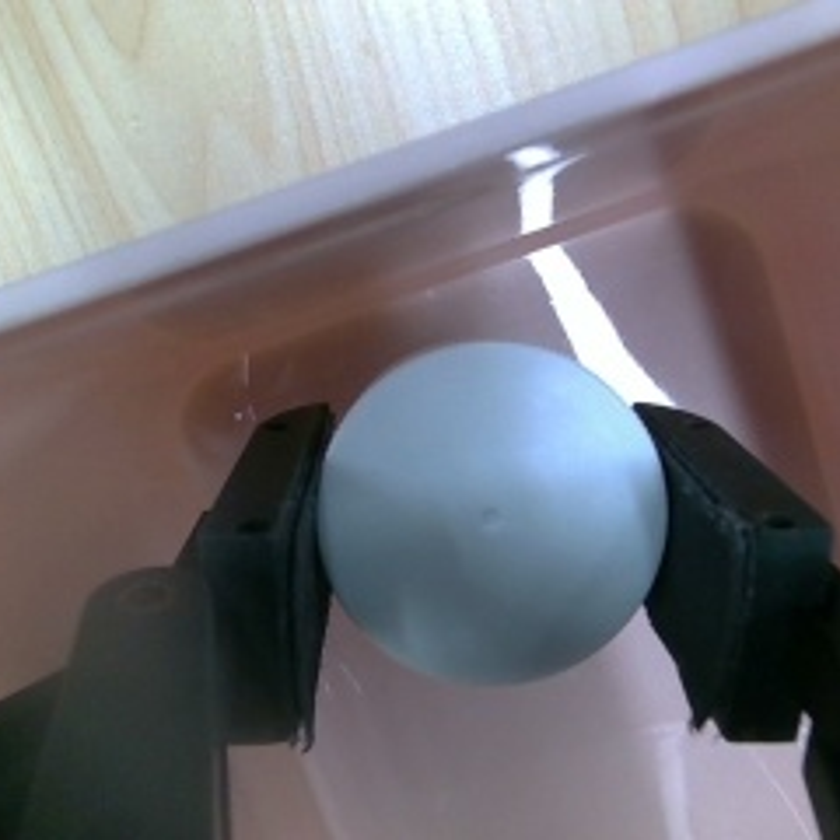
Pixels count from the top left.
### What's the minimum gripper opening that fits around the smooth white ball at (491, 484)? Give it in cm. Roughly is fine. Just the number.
4

